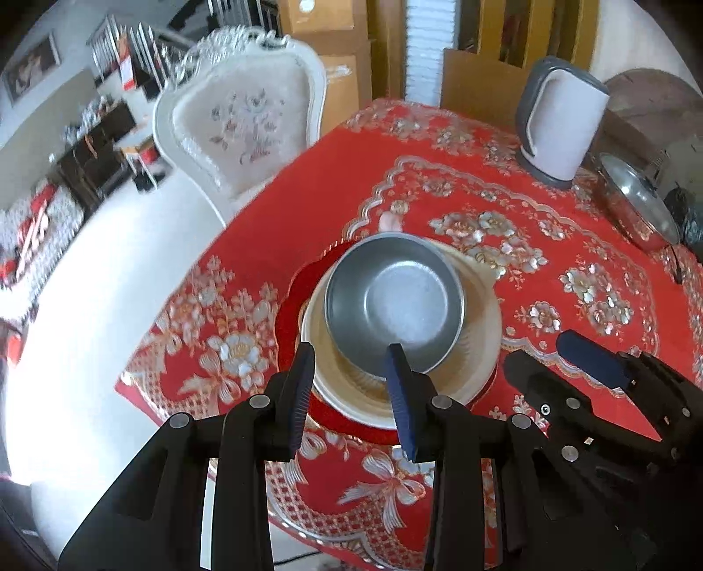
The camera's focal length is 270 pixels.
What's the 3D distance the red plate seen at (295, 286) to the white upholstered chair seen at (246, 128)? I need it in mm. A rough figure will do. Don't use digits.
five hundred ninety-one millimetres

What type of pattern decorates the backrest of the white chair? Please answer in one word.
Floral

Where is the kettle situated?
The kettle is standing on the table covered with a red tablecloth.

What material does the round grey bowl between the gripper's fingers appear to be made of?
The grey bowl appears to be made of metal.

